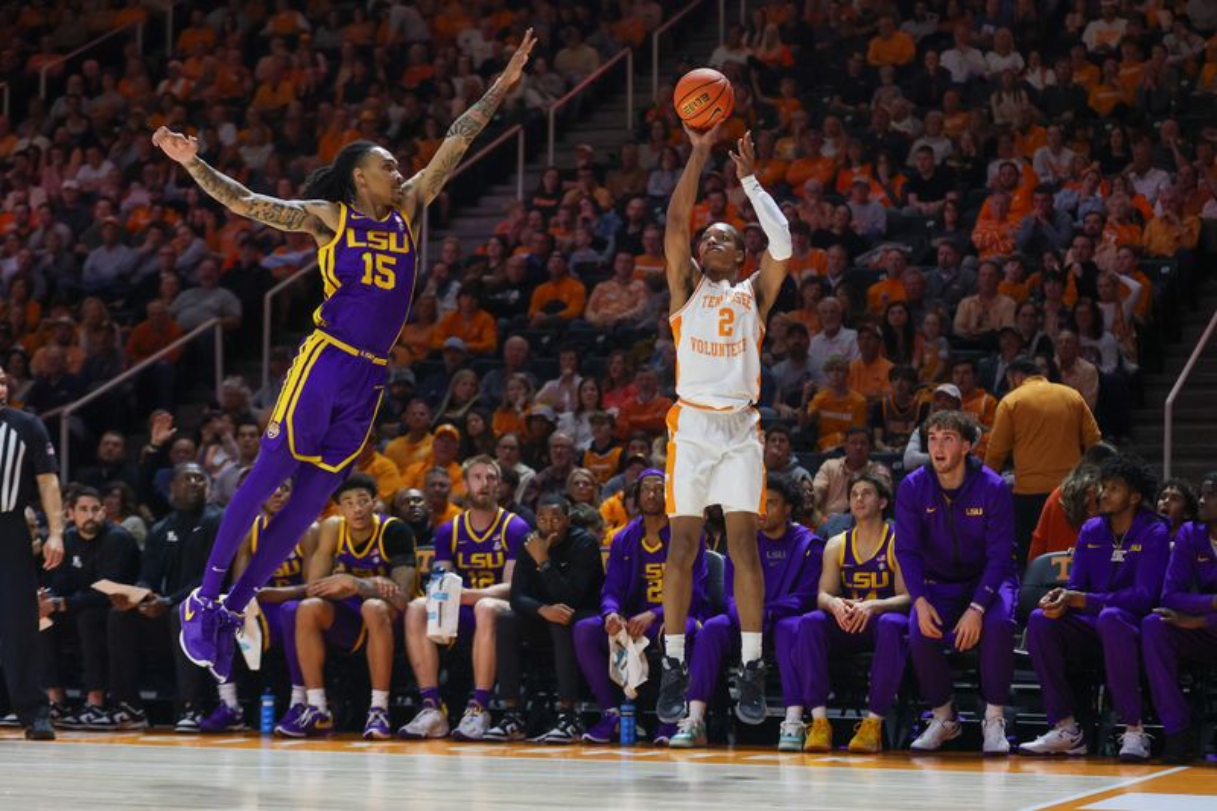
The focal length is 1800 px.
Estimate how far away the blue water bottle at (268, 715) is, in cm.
1034.4
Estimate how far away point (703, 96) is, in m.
7.789
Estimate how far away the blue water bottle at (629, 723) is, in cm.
941.4
